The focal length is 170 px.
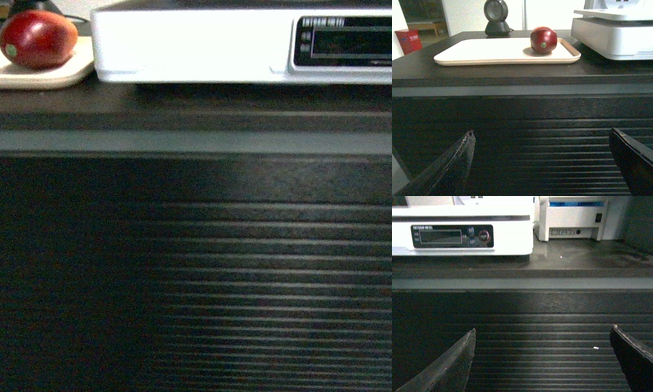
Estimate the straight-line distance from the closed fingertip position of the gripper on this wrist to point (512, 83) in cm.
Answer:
18.8

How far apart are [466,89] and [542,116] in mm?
147

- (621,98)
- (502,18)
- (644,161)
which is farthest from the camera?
(502,18)

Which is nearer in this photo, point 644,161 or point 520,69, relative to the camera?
point 644,161

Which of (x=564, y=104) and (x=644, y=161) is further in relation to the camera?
(x=564, y=104)

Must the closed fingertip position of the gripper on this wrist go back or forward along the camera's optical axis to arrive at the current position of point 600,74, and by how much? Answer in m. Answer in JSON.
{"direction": "forward", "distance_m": 0.168}

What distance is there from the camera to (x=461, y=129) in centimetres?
31.3

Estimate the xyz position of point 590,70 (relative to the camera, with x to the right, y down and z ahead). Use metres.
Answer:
(0.112, -0.053, 0.286)

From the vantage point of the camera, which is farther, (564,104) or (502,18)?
(502,18)

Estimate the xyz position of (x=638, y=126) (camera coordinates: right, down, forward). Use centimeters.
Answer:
(21.5, 4.8, 31.2)

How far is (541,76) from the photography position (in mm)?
273

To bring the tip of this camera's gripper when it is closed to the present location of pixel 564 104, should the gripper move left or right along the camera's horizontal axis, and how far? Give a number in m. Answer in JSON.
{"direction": "right", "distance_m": 0.062}

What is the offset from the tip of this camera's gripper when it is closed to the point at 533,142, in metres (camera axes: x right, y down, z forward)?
(0.006, 0.062, 0.235)

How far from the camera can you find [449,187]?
0.074 m

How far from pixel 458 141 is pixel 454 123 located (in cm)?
24.3

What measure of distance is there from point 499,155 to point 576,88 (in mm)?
213

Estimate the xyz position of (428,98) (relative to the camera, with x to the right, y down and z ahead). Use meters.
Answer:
(-0.178, -0.004, 0.297)

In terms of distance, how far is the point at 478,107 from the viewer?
307 millimetres

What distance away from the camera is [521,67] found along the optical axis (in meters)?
0.313

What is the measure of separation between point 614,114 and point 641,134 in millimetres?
76

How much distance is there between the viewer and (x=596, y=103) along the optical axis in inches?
11.79

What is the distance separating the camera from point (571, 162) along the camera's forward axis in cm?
36.6

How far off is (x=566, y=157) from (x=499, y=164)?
0.488 feet

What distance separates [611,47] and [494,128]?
261 millimetres

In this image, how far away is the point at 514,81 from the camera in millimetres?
276

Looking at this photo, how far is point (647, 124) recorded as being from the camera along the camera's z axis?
1.018ft

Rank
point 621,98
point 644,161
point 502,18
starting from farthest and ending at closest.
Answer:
point 502,18 → point 621,98 → point 644,161
